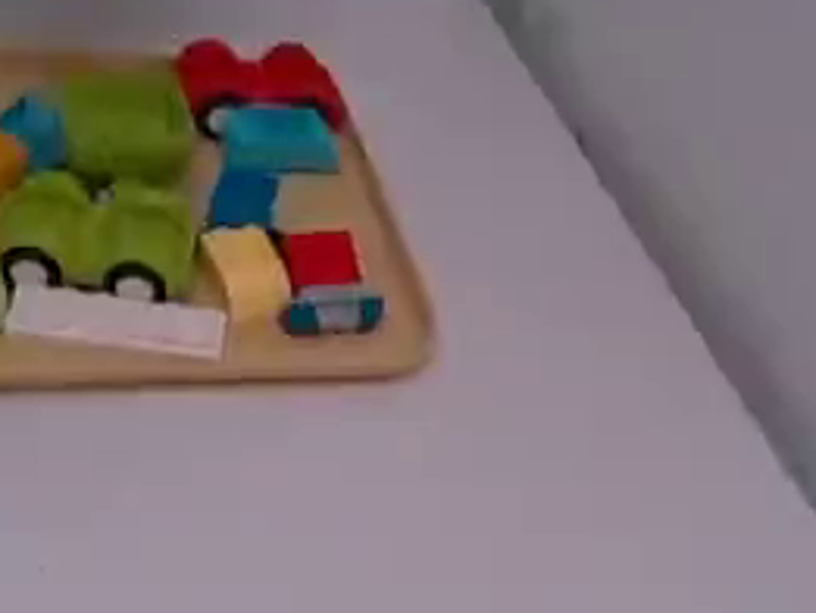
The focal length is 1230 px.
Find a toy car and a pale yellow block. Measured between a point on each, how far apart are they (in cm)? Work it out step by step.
Toy car: at (123, 245), depth: about 56.9 cm
Pale yellow block: at (248, 264), depth: about 58.1 cm
Difference in the image plane: about 5.7 cm
Depth difference = 58.1 - 56.9 = 1.2 cm
Straight-line distance = sqrt(difference in the image plane^2 + depth difference^2) = sqrt(5.7^2 + 1.2^2) = 5.8 cm
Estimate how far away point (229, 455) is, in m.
0.525
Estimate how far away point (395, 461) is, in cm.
53.9
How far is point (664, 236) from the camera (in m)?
0.709
